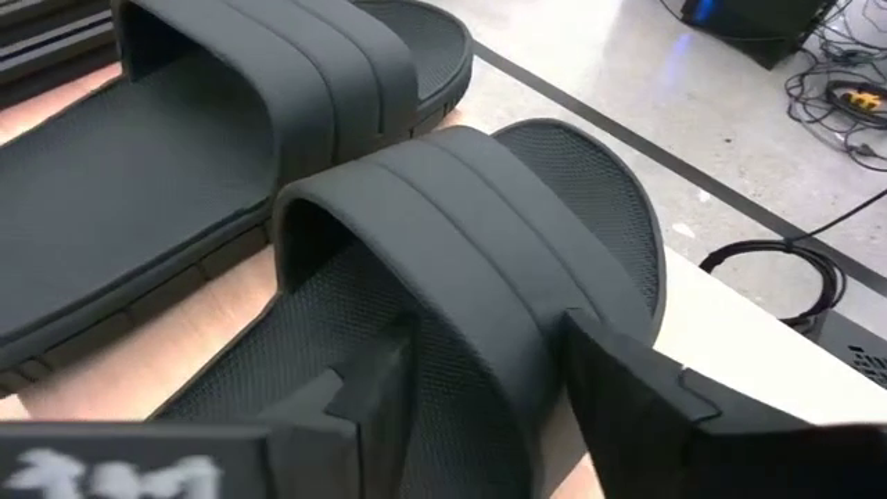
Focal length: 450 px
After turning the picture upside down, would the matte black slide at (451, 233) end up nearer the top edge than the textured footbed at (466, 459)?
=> No
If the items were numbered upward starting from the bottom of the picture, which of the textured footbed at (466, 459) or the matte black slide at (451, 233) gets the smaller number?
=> The textured footbed
